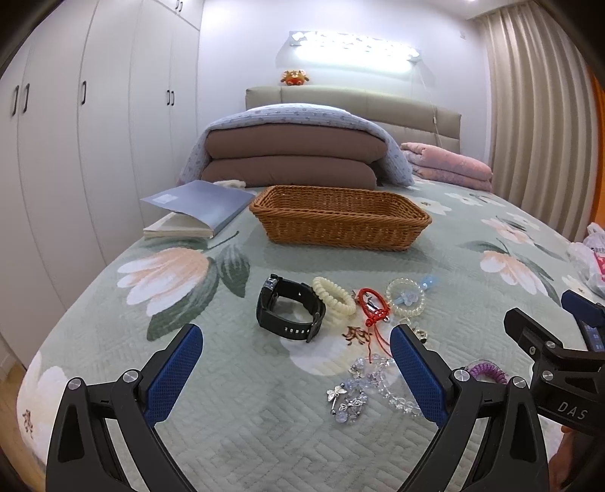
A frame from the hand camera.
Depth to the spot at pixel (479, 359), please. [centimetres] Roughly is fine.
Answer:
Looks like 16 centimetres.
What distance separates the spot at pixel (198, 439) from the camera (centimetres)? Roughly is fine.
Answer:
It's 12 centimetres away.
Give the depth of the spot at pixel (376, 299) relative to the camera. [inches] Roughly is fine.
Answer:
10 inches.
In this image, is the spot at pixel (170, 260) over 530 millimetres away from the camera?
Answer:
no
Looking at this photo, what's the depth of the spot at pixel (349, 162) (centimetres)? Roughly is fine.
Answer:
It's about 74 centimetres away.
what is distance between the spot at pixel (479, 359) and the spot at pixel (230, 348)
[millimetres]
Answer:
I'd say 244 millimetres.
